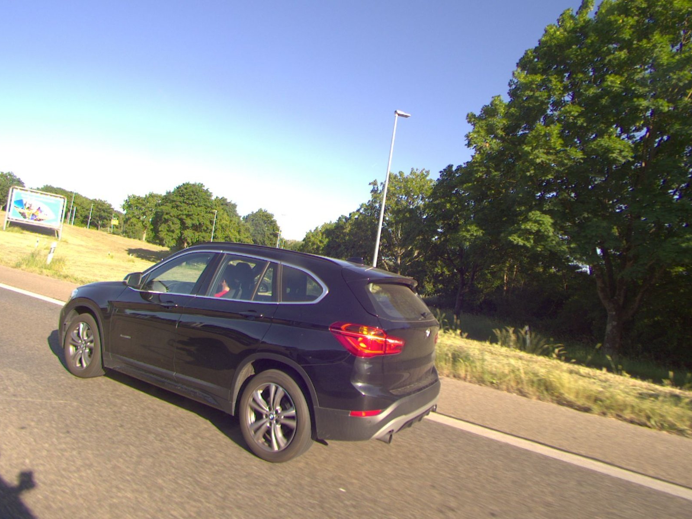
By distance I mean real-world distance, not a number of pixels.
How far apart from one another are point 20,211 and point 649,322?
303ft

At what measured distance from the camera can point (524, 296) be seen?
132 ft

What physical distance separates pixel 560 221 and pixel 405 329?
17.7 meters

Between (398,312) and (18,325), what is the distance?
6593mm

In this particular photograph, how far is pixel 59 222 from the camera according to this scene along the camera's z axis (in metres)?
79.0

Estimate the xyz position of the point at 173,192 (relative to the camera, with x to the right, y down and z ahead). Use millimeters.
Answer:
(-29918, -11148, 74038)

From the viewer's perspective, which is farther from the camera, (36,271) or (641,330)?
(641,330)

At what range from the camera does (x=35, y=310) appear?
8014mm

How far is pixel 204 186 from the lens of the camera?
72.6m

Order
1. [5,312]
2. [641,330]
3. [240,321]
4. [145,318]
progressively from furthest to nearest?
[641,330] → [5,312] → [145,318] → [240,321]

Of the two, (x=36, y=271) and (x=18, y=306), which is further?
(x=36, y=271)

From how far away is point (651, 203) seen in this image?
54.5 ft

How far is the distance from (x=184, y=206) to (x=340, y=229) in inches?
1213

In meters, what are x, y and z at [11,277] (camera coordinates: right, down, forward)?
(-10.08, 0.53, 12.76)

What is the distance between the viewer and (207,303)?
159 inches

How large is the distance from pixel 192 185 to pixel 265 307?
243 feet

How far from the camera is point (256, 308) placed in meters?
3.43

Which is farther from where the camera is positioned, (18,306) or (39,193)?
(39,193)

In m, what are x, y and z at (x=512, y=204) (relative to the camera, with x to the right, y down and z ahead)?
(8.03, -2.56, 20.77)

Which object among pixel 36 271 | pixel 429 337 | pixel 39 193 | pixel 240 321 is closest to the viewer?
pixel 429 337

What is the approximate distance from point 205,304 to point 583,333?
32520 mm

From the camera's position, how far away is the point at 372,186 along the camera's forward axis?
43.8m

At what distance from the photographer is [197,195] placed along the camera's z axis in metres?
71.4
